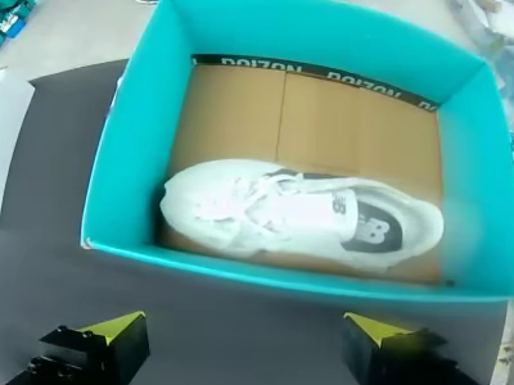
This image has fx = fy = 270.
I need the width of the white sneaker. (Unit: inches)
2.9 inches
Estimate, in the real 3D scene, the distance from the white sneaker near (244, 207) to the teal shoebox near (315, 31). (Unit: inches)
9.1 inches
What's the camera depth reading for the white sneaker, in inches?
9.5 inches
